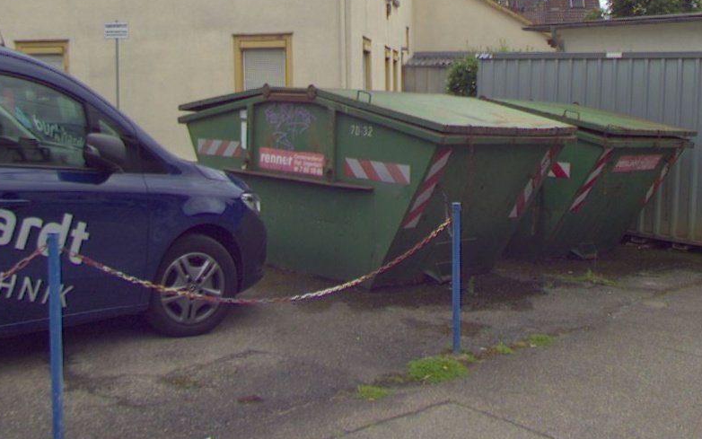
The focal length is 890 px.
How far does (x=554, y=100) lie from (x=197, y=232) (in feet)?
15.3

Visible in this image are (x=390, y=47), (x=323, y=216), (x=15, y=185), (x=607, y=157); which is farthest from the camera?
(x=390, y=47)

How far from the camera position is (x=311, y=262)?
7692 millimetres

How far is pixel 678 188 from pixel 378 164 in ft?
15.0

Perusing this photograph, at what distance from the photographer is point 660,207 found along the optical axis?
400 inches

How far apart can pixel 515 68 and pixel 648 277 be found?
13.8ft

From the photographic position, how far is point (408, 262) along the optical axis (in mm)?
7274

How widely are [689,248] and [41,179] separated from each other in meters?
7.49

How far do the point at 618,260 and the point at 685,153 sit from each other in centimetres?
187

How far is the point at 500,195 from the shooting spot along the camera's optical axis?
755 cm

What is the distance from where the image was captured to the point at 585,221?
8947mm

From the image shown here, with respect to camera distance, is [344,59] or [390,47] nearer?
[344,59]

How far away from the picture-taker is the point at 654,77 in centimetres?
1010

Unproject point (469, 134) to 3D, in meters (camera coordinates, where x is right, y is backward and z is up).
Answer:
(0.87, -6.61, 0.61)

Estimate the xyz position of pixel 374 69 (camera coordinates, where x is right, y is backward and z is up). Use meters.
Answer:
(0.51, -19.33, 3.15)

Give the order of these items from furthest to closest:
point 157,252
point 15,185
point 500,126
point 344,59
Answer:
1. point 344,59
2. point 500,126
3. point 157,252
4. point 15,185

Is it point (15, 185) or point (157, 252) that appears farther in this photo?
point (157, 252)

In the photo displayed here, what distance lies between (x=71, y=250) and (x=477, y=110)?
3483mm

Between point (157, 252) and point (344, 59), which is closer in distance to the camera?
point (157, 252)

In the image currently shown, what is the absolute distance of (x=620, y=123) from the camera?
8.13 metres

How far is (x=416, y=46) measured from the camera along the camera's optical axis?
1125 inches

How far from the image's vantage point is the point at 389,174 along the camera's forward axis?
692 centimetres

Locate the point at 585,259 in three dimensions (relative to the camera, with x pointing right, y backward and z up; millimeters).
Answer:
(2294, -8890, -365)
